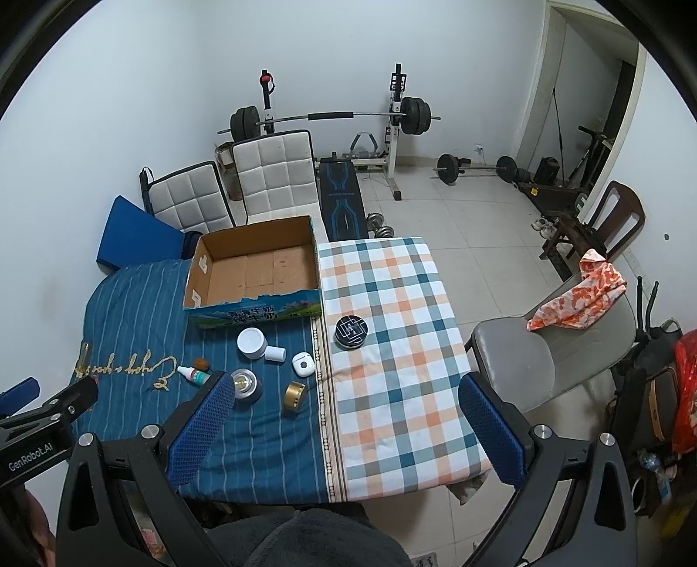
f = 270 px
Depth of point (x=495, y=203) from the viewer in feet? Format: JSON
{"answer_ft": 6.9}
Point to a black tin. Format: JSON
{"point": [350, 332]}
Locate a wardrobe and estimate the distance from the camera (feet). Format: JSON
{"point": null, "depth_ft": null}
